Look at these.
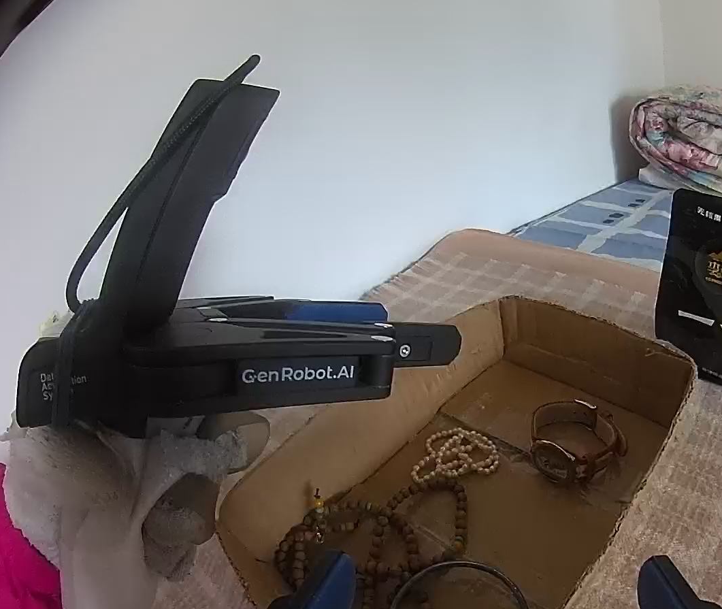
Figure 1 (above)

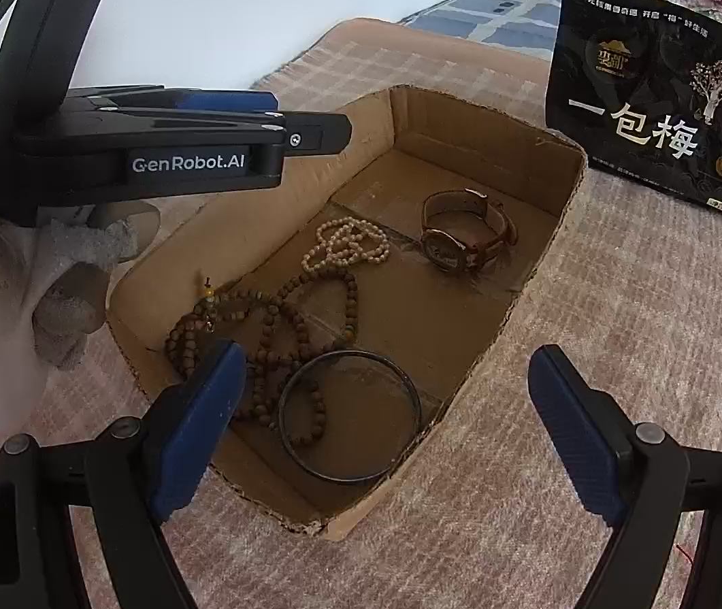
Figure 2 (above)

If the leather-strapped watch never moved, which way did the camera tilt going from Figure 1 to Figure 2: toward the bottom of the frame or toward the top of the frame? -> toward the bottom of the frame
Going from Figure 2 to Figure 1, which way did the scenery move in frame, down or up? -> down
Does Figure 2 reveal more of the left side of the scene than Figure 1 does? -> no
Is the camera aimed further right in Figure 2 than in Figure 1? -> yes
